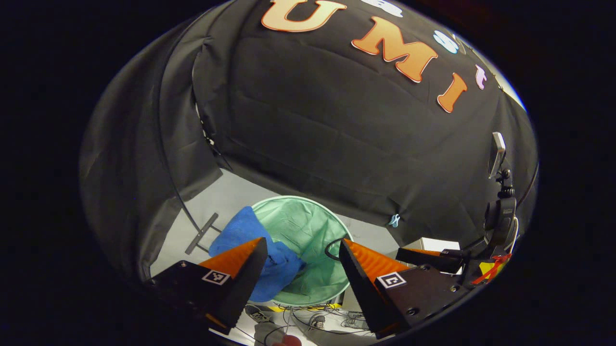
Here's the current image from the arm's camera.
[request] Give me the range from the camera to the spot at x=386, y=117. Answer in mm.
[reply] About 450 mm
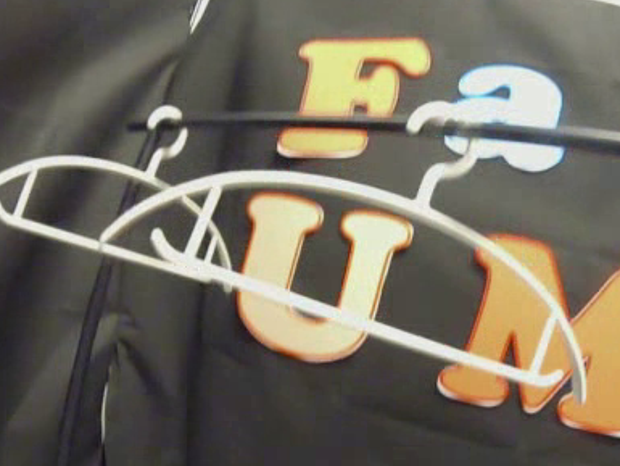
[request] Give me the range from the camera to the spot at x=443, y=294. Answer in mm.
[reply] About 756 mm
